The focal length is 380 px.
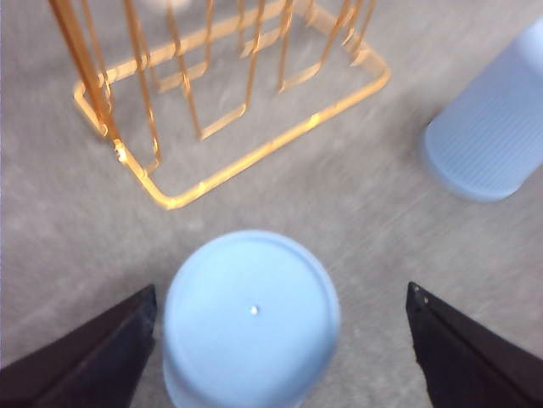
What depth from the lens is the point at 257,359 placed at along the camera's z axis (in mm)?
118

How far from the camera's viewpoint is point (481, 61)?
1.214 ft

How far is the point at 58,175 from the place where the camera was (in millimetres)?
258

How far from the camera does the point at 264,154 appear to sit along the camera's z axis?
28.7cm

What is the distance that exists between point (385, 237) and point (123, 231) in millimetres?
174

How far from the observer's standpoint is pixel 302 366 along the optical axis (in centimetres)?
11.9

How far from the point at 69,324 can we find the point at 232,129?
0.547 ft

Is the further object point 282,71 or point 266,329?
point 282,71

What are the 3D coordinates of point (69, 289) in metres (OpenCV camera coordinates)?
(-0.123, 0.050, 0.225)

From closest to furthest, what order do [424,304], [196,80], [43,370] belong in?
[43,370]
[424,304]
[196,80]

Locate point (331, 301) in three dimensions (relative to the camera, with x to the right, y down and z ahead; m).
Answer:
(0.017, 0.033, 0.131)

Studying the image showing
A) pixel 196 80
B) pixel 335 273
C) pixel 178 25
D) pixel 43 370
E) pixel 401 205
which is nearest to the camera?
pixel 43 370

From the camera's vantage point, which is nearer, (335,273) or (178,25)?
(335,273)

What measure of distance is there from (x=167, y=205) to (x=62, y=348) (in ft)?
0.582

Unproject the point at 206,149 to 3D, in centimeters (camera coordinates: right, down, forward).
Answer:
(-5.6, -4.0, 28.2)

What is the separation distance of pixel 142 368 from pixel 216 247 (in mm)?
43

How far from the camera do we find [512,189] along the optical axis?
292 millimetres

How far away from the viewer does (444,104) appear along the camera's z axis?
33.6 centimetres

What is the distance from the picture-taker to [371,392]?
0.219 meters

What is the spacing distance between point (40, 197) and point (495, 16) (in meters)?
0.457

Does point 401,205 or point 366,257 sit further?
point 401,205

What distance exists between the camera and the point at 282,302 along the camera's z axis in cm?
12.8
